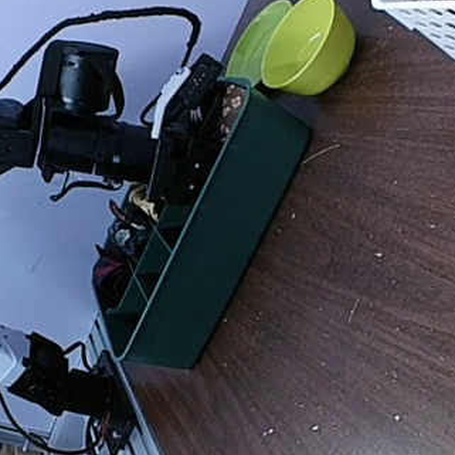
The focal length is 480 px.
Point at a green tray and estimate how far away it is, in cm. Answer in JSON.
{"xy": [200, 250], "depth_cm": 44.5}
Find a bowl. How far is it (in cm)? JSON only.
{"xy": [322, 44], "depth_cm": 38.5}
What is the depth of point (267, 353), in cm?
39.9
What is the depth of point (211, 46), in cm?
80.7
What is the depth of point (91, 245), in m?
0.827
